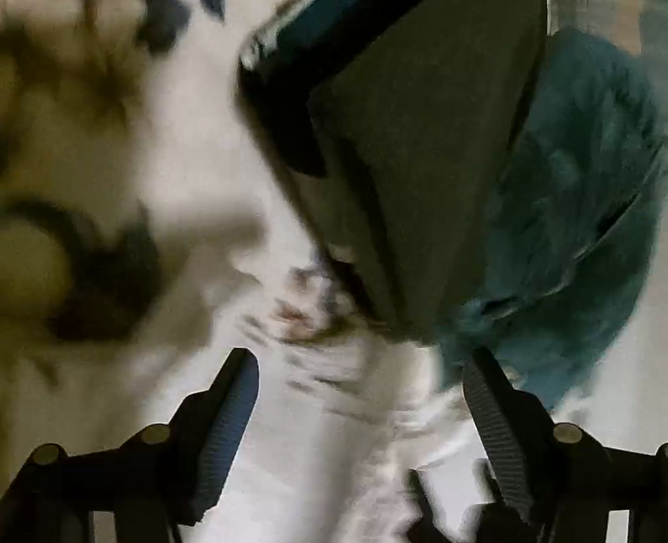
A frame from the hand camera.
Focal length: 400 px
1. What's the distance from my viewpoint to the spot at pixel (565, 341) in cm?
69.1 cm.
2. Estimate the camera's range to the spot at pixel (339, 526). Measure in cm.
48.9 cm.
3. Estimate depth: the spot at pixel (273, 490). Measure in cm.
30.5 cm.
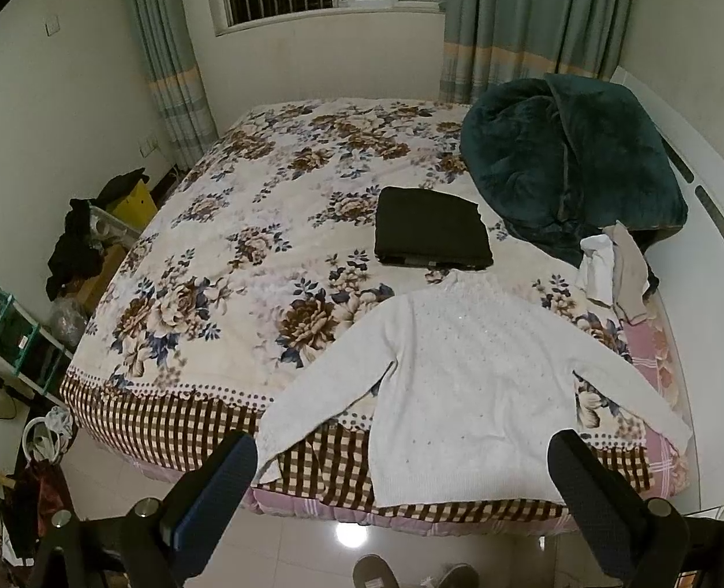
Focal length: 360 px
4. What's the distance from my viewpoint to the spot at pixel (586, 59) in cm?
119.7 cm.
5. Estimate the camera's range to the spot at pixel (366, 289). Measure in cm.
90.7 cm.
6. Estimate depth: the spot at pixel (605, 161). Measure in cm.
84.7 cm.
